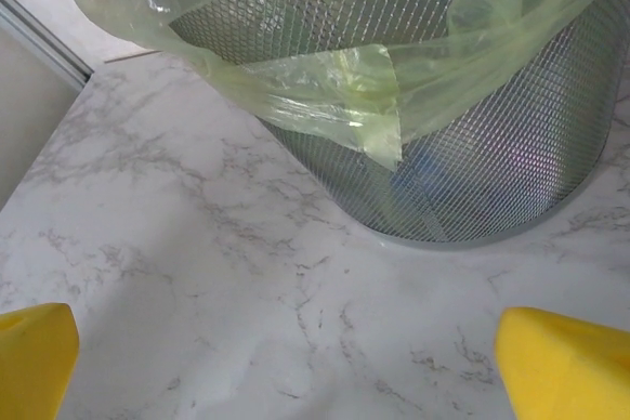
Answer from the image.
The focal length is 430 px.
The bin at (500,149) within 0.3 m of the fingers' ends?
yep
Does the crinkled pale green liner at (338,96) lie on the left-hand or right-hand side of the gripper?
right
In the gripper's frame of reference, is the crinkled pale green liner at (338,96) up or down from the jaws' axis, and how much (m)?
0.028 up
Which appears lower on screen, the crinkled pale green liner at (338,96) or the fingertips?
the fingertips
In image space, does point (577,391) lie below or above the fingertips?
below
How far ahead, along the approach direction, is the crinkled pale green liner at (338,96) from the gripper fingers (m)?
0.084
